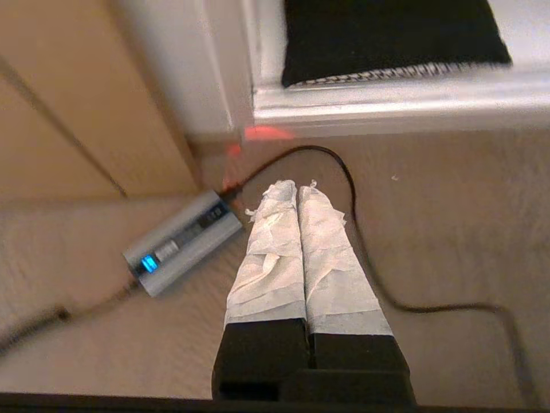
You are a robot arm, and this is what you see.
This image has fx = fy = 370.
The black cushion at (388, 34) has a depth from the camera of 75 centimetres.
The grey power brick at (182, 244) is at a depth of 70 centimetres.
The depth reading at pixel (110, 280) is 74 centimetres.
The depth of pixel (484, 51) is 72 centimetres.
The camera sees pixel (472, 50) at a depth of 72 centimetres.
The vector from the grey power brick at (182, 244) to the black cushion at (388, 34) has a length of 57 centimetres.
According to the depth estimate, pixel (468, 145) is 81 centimetres from the camera.
